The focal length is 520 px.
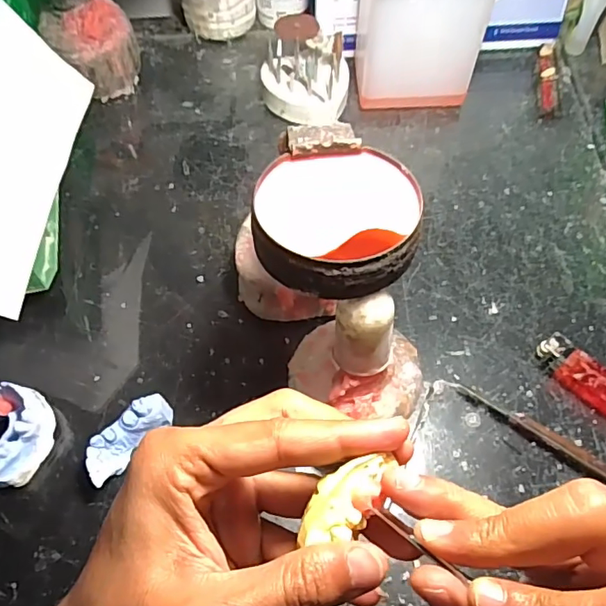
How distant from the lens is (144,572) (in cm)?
15.7

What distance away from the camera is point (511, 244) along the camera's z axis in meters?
0.403

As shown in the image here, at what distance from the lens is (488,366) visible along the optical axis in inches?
13.65

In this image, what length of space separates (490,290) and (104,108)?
1.168 feet

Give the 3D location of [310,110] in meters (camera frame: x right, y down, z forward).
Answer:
(0.006, -0.147, 0.458)

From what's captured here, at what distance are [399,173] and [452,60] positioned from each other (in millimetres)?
242

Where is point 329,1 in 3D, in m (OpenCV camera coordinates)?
(0.021, -0.236, 0.484)

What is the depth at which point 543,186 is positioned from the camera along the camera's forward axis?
434 millimetres

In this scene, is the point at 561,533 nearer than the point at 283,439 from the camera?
Yes

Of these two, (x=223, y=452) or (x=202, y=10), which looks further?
(x=202, y=10)

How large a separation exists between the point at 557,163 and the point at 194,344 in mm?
323

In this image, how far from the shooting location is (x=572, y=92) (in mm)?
491

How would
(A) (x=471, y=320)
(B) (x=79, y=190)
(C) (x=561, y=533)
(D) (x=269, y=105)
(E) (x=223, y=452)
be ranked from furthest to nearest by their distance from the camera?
(D) (x=269, y=105), (B) (x=79, y=190), (A) (x=471, y=320), (E) (x=223, y=452), (C) (x=561, y=533)

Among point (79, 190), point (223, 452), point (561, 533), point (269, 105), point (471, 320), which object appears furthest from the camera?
point (269, 105)

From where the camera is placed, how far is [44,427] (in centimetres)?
31.2

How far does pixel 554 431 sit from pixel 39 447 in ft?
1.064

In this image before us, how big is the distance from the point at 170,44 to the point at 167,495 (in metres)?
0.471

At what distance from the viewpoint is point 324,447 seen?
173 mm

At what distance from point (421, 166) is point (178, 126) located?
0.676 ft

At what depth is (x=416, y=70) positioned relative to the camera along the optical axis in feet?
1.480

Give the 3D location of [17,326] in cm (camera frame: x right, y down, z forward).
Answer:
(-19.8, 2.1, 36.1)

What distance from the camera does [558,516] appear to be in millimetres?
141

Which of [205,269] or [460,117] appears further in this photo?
[460,117]
